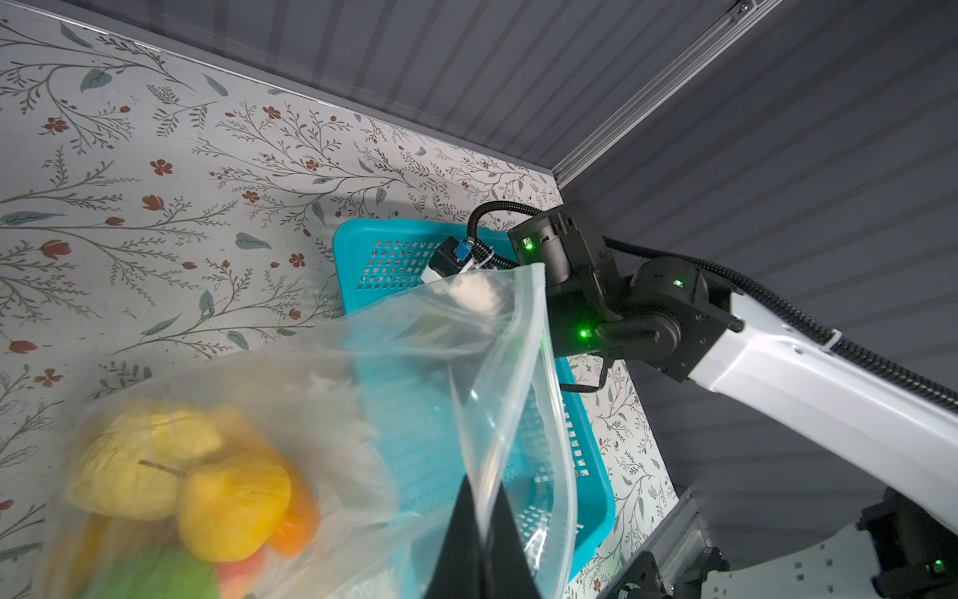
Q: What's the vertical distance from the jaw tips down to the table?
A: 28.3 cm
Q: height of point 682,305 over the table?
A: 28.1 cm
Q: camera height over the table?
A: 37.0 cm
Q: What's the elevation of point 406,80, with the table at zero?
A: 4.7 cm
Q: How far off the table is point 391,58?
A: 7.0 cm
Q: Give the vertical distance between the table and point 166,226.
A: 0.0 cm
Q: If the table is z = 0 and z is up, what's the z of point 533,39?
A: 19.2 cm
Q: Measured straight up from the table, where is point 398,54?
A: 7.9 cm
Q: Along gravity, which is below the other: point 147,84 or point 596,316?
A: point 147,84
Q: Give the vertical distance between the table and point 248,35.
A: 2.0 cm
